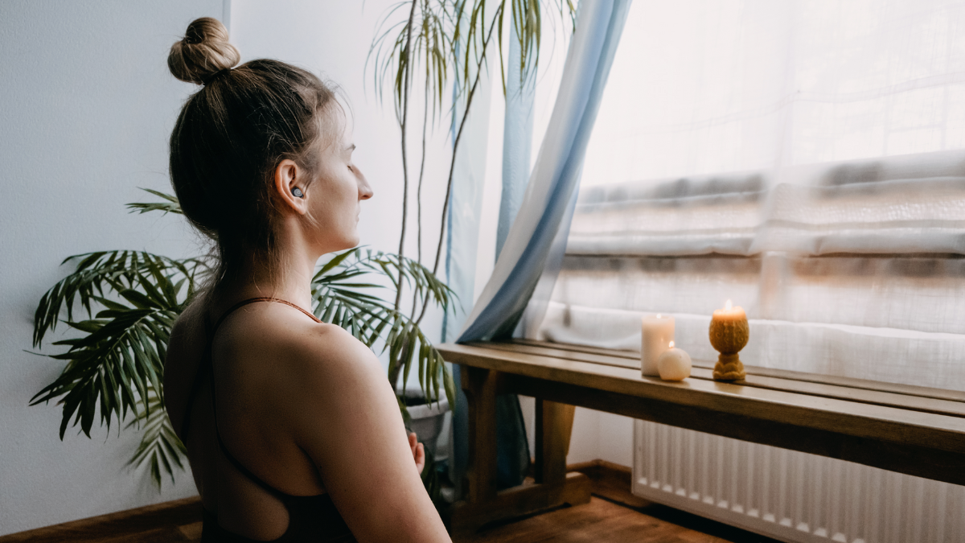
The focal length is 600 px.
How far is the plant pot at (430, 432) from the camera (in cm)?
188.7
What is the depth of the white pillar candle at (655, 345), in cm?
139.9
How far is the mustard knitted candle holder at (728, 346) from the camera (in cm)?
132.2
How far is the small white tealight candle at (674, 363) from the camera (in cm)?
132.6
